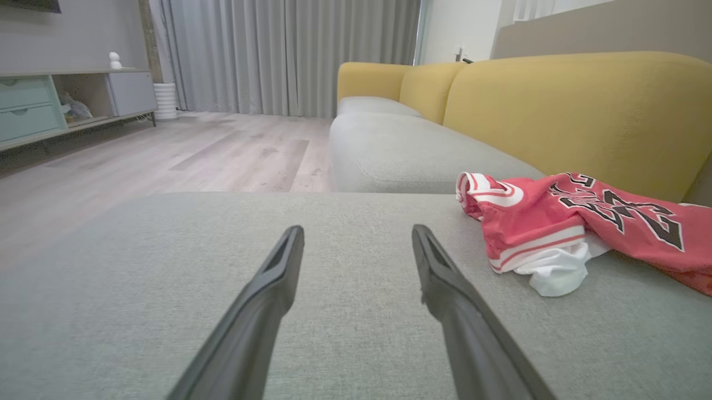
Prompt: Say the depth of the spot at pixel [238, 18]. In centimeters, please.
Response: 305.8 centimeters.

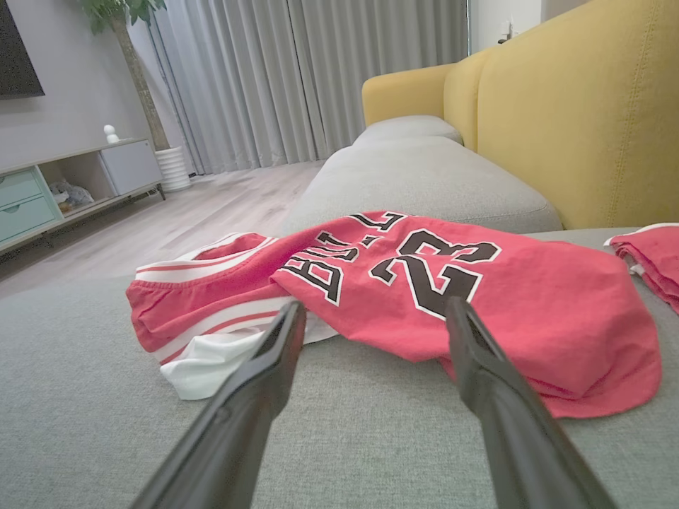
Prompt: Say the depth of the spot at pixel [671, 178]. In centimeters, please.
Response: 47.8 centimeters.

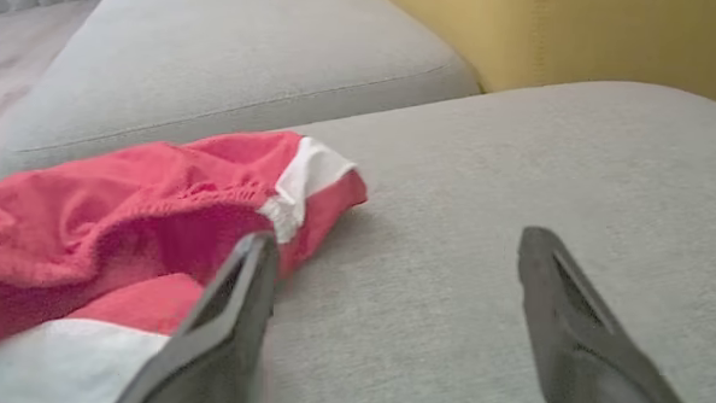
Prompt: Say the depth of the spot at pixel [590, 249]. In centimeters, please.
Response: 29.0 centimeters.

